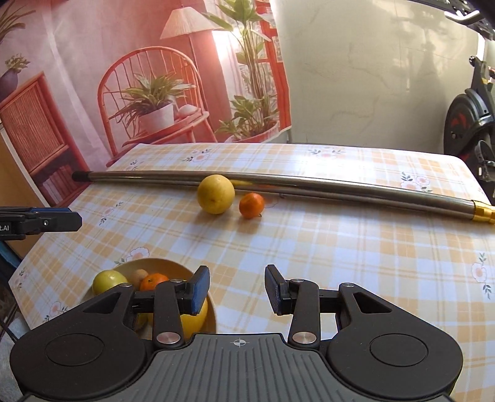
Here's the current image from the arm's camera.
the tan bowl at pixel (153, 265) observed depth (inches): 10.5
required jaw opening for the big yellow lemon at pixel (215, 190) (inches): 2.1
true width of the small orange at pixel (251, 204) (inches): 1.3
